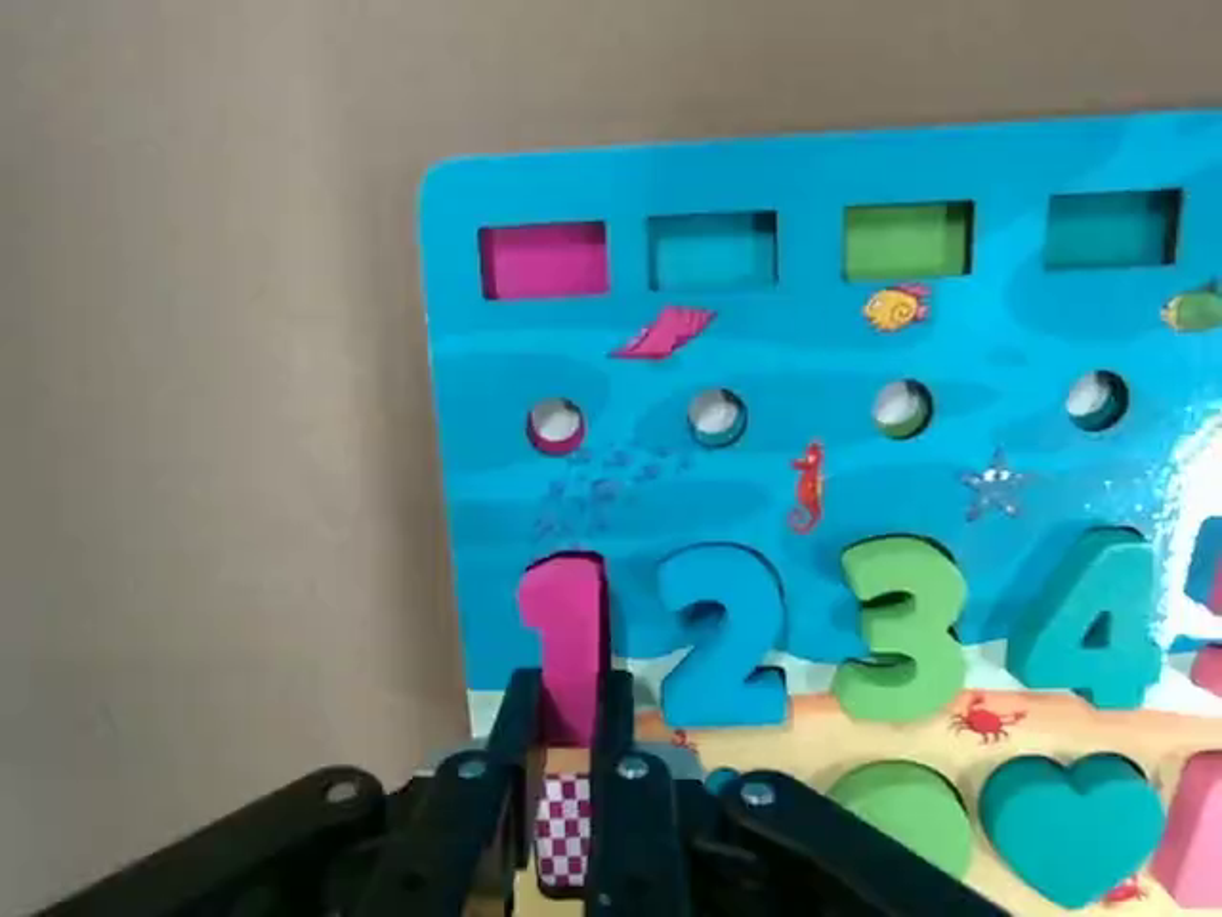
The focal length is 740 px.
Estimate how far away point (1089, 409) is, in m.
0.149
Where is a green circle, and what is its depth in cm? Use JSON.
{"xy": [905, 814], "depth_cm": 16.1}
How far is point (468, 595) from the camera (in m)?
0.159
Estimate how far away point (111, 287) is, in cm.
15.5
